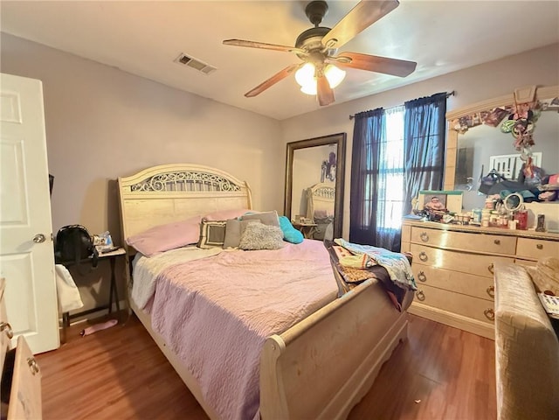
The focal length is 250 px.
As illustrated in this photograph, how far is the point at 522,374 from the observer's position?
0.84 m

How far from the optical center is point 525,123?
7.07 ft

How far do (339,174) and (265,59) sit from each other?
1735 mm

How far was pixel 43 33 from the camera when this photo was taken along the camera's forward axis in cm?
197

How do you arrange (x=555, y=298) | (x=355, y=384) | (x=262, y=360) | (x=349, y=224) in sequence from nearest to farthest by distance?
1. (x=262, y=360)
2. (x=555, y=298)
3. (x=355, y=384)
4. (x=349, y=224)

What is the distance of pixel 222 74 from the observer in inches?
102

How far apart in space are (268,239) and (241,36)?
1771mm

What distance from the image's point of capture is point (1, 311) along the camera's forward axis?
107cm

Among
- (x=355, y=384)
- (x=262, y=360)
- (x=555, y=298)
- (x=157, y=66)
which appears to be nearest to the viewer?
(x=262, y=360)

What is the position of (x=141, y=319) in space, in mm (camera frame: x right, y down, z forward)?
(-1259, 997, 2236)

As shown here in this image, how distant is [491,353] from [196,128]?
12.3ft

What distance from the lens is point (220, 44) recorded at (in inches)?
81.1

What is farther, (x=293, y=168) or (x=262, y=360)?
(x=293, y=168)

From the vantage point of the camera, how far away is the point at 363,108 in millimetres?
3189

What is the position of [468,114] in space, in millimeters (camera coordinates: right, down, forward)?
(1857, -939, 2414)

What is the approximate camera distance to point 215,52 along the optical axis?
2.18 meters

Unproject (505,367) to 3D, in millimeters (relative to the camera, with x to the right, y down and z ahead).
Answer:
(802, 560, 874)

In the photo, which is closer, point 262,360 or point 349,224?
point 262,360

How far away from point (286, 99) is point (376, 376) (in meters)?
3.13

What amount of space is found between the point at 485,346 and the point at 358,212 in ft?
5.72

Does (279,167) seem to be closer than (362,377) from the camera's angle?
No

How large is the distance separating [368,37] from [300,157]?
2.10 metres

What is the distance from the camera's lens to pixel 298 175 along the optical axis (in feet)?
13.1
